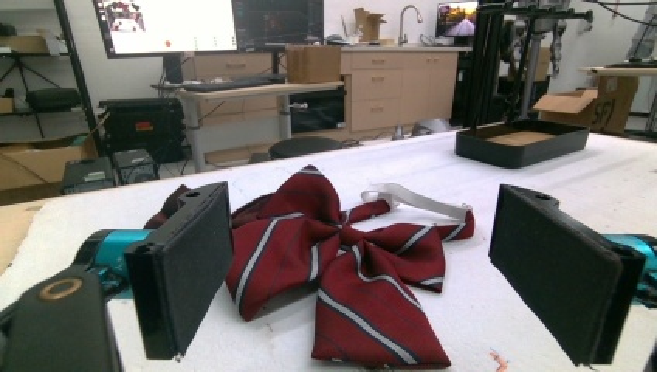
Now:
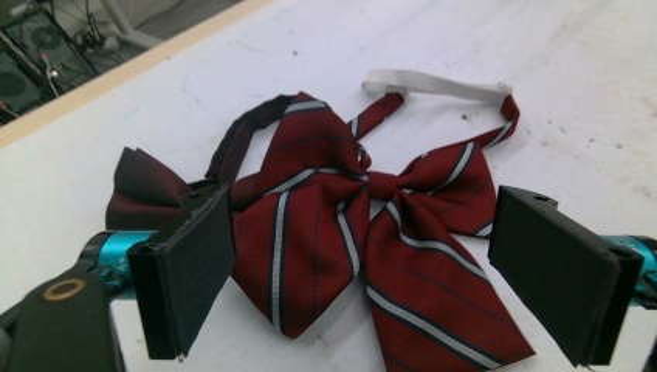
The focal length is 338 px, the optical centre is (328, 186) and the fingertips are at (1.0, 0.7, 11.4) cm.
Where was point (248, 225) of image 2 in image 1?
[242, 234]
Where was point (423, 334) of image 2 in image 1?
[353, 323]
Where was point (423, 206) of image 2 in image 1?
[382, 255]
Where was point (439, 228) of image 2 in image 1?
[391, 269]
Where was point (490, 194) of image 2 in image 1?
[439, 261]
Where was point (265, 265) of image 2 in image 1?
[244, 259]
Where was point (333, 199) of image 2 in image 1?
[312, 234]
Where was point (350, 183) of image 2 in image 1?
[328, 227]
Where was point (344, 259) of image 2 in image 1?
[306, 267]
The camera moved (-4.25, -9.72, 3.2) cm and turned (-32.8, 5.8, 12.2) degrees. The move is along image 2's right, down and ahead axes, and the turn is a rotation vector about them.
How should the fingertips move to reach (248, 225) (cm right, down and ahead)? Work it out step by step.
Same point in image 1: (242, 234)
Lens distortion: small
With the camera's turn undone = (242, 234) rotated by (32.8, -5.8, -12.2) degrees = (187, 55)
Parallax in y = 55 − 225 = -170 px
Pixels from centre = 55 − 186 = -131 px
Depth = (focal length × move down − pixels from centre × move ahead) ÷ parallax = (338 × (-9.72) − (-131) × 3.2) ÷ (-170) = (-3285.36 − (-419.2)) ÷ (-170) = -2866.16 ÷ (-170) = 16.9 cm
Right of the camera = (x − centre x) × depth ÷ focal length = (248 − 328) × 16.9 ÷ 338 = -4.0 cm
Down from the camera = (y − centre y) × depth ÷ focal length = (225 − 186) × 16.9 ÷ 338 = 1.9 cm
From the fingertips = (right, down, depth) − fingertips = (-4.0, 1.9, 16.9) − (1.0, 0.7, 11.4) = (-5.0, 1.2, 5.5) cm
If I closed now, would that point be between the fingertips? no
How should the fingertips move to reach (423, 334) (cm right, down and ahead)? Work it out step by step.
Same point in image 1: (353, 323)
Lens distortion: small
With the camera's turn undone = (353, 323) rotated by (32.8, -5.8, -12.2) degrees = (324, 119)
Parallax in y = 119 − 334 = -215 px
Pixels from centre = 119 − 186 = -67 px
Depth = (focal length × move down − pixels from centre × move ahead) ÷ parallax = (338 × (-9.72) − (-67) × 3.2) ÷ (-215) = (-3285.36 − (-214.4)) ÷ (-215) = -3070.96 ÷ (-215) = 14.3 cm
Right of the camera = (x − centre x) × depth ÷ focal length = (423 − 328) × 14.3 ÷ 338 = 4.0 cm
Down from the camera = (y − centre y) × depth ÷ focal length = (334 − 186) × 14.3 ÷ 338 = 6.3 cm
From the fingertips = (right, down, depth) − fingertips = (4.0, 6.3, 14.3) − (1.0, 0.7, 11.4) = (3.0, 5.6, 2.9) cm
If I closed now, would that point be between the fingertips? no
